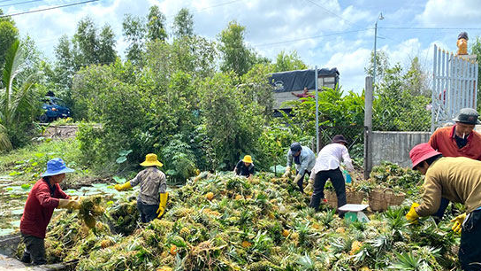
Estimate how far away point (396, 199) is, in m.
6.699
